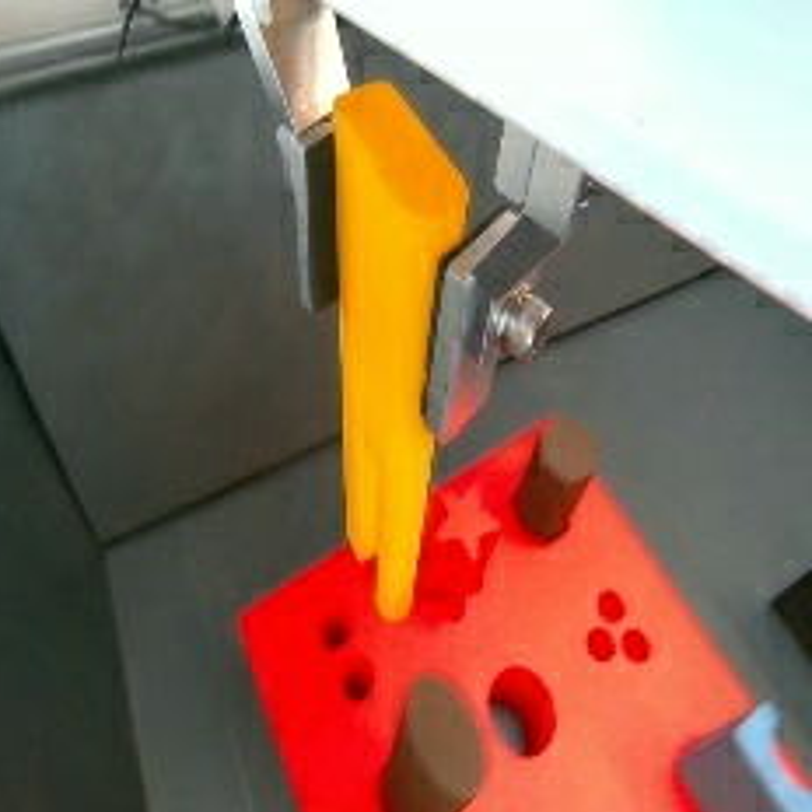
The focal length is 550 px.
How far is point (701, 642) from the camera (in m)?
0.31
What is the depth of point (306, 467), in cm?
40.8
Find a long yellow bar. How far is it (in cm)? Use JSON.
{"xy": [404, 201], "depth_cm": 10.7}
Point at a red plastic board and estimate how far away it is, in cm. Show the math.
Location: (631, 680)
Opposite edges: (303, 807), (713, 645)
Size in the image = sqrt((713 - 303)^2 + (807 - 645)^2) = 441 px
True size: about 23.5 cm
Depth = focal length * true size / size in the image = 550 * 23.5 / 441 = 29.3 cm
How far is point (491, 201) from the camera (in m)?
0.42
